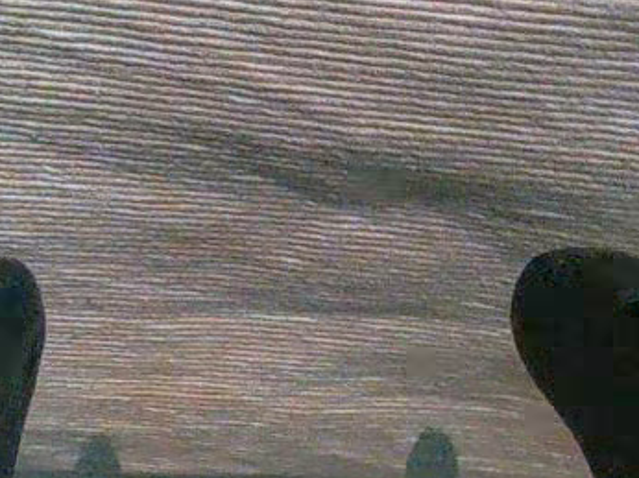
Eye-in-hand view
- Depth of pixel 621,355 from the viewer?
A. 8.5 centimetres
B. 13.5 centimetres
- A
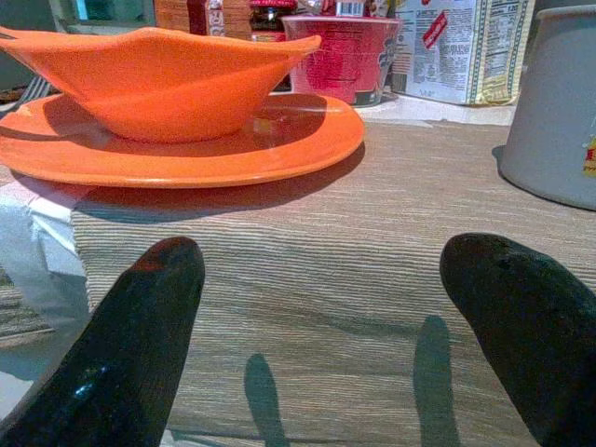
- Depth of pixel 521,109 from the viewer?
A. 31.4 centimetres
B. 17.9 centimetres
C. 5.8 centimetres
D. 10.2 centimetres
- B
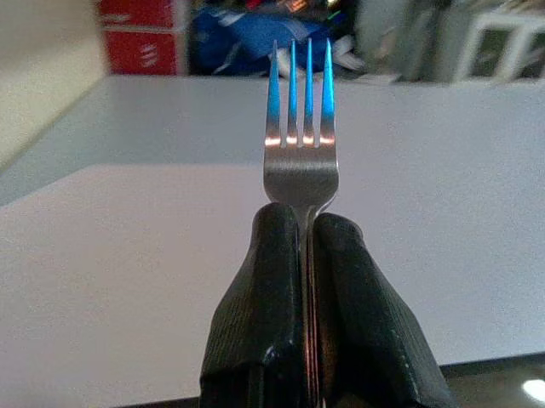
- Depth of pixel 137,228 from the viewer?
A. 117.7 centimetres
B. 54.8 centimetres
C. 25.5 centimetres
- C
